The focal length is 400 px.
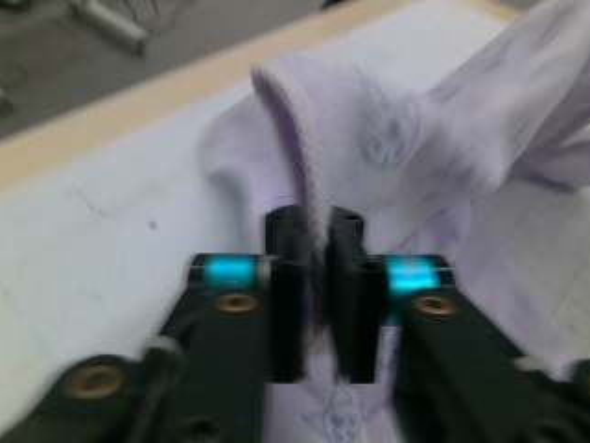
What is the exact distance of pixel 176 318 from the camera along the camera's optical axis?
7.0 centimetres

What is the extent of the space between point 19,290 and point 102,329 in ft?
0.191

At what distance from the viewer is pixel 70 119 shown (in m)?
0.327

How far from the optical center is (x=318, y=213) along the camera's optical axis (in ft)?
0.326

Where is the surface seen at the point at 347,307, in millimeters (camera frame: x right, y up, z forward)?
(10, -17, 80)

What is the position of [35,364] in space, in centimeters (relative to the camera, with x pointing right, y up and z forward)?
(-13.5, -7.5, 19.9)

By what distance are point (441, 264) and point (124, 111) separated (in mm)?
332

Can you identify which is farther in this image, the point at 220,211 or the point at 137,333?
the point at 220,211

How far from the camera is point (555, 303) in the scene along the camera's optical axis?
258 mm

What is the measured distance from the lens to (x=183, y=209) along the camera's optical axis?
0.275 meters

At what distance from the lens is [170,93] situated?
366 millimetres

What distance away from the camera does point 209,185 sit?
291mm

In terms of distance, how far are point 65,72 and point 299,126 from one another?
5.396 ft

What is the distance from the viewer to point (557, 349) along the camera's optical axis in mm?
237

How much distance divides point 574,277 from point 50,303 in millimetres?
328

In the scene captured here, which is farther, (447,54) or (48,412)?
(447,54)

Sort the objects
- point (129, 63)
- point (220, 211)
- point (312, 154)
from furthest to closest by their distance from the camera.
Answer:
point (129, 63), point (220, 211), point (312, 154)

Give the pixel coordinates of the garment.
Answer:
(397,139)
